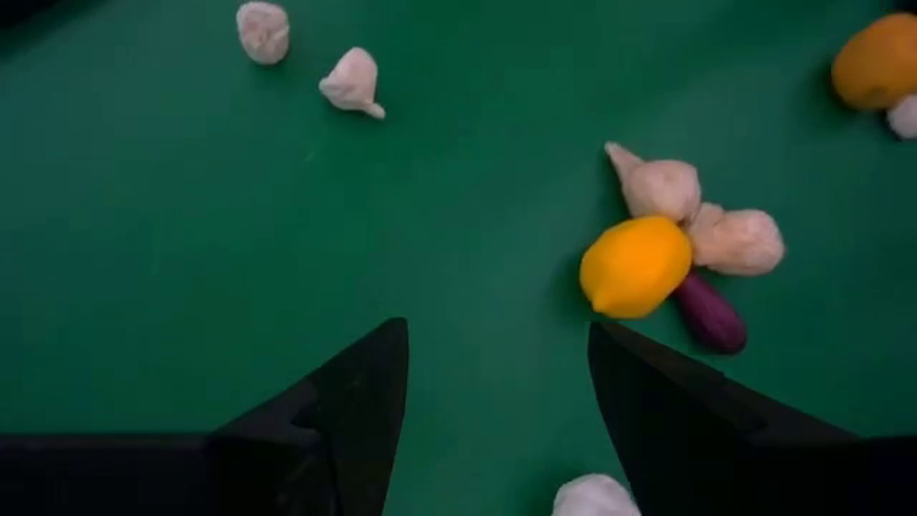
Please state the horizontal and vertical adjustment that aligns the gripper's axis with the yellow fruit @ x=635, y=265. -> Right by 78 millimeters, down by 27 millimeters
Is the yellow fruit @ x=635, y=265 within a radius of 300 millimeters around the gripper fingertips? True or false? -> True
